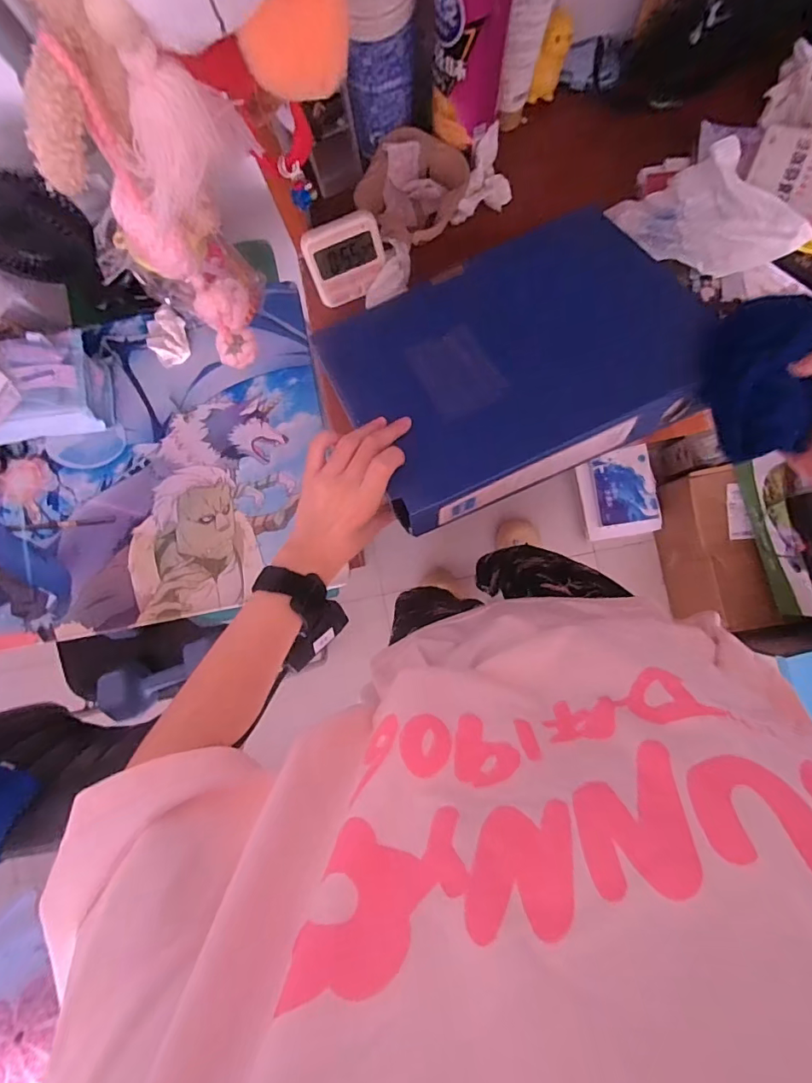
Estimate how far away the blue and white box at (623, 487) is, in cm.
128.9
